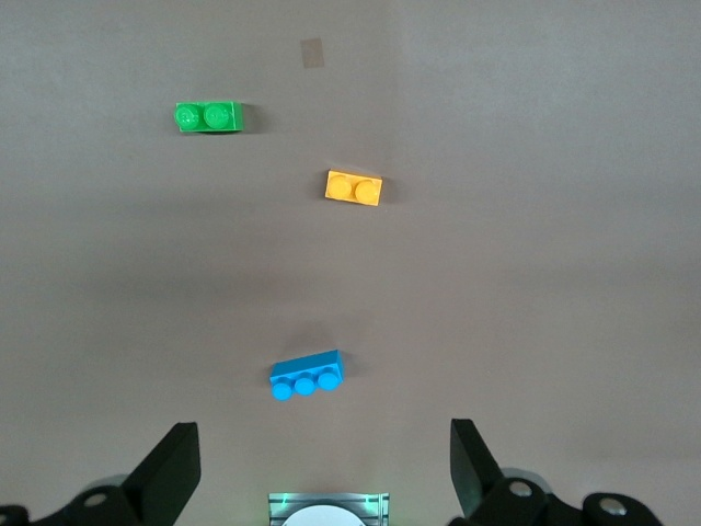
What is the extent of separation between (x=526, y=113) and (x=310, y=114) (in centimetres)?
25.7

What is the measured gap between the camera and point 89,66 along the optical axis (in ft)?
1.586

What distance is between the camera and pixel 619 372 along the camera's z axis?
61.3 cm

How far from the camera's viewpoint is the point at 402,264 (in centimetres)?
56.1

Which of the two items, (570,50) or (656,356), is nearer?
(570,50)

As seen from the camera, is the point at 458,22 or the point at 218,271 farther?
the point at 218,271

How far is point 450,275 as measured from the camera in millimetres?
566

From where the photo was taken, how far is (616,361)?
60.7 cm

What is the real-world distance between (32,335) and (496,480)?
68.3 cm

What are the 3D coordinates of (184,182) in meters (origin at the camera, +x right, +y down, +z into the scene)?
(-0.211, -0.106, 0.526)

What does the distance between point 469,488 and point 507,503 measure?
29 millimetres

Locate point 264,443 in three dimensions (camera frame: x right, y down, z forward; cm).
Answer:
(-13.8, 27.0, 65.0)

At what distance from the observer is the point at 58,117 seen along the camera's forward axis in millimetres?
501

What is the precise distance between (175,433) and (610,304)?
60.3 centimetres

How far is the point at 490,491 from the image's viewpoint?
11.0cm

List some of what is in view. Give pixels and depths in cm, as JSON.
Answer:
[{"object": "yellow block", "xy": [353, 186], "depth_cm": 49.2}]

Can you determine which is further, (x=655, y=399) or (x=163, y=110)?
(x=655, y=399)

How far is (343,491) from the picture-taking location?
68.1cm
